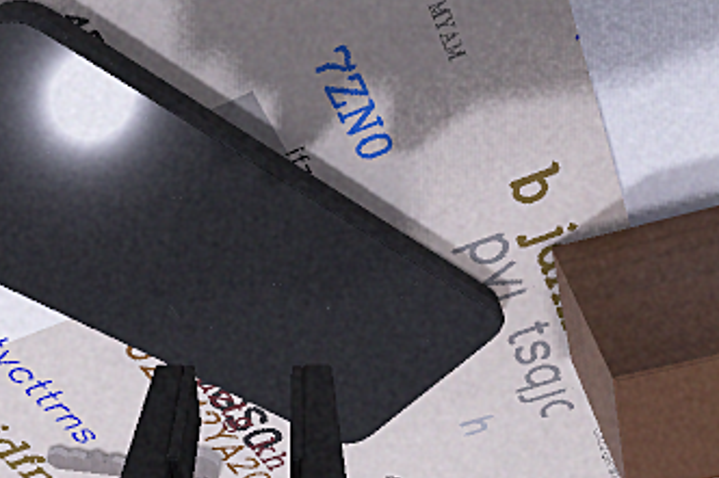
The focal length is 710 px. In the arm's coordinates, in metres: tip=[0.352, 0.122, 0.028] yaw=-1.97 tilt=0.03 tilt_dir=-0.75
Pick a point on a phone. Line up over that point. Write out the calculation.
Phone: at (174, 228)
Going straight down, the gripper lands at: (258, 236)
Error right in the image ≈ -0.020 m
Error up in the image ≈ 0.003 m
Image right, in the arm's axes = (cos(yaw), sin(yaw)) = (cos(-1.97), sin(-1.97)) = (-0.389, -0.921)
Image up, in the arm's axes = (-sin(yaw), cos(yaw)) = (0.921, -0.389)
Move = error right × image right + error up × image up = -0.020 × (-0.389, -0.921) + 0.003 × (0.921, -0.389) = (0.011, 0.017) m
Goal = tip + move = (0.352, 0.122) + (0.011, 0.017) = (0.363, 0.139) m
Length of the move = √(0.011² + 0.017²) = 0.02025 m
Lined up already (within 0.02 m)? 0.02025 ≥ 0.02, so no
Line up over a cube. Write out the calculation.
Cube: at (696, 349)
Going straight down, the gripper lands at: (258, 236)
Error right in the image ≈ 0.089 m
Error up in the image ≈ -0.004 m
Image right, in the arm's axes = (cos(yaw), sin(yaw)) = (cos(-1.97), sin(-1.97)) = (-0.389, -0.921)
Image up, in the arm's axes = (-sin(yaw), cos(yaw)) = (0.921, -0.389)
Move = error right × image right + error up × image up = 0.089 × (-0.389, -0.921) + (-0.004) × (0.921, -0.389) = (-0.038, -0.080) m
Goal = tip + move = (0.352, 0.122) + (-0.038, -0.080) = (0.314, 0.042) m
Length of the move = √((-0.038)² + (-0.080)²) = 0.089 m
Lined up already (within 0.02 m)? 0.089 ≥ 0.02, so no
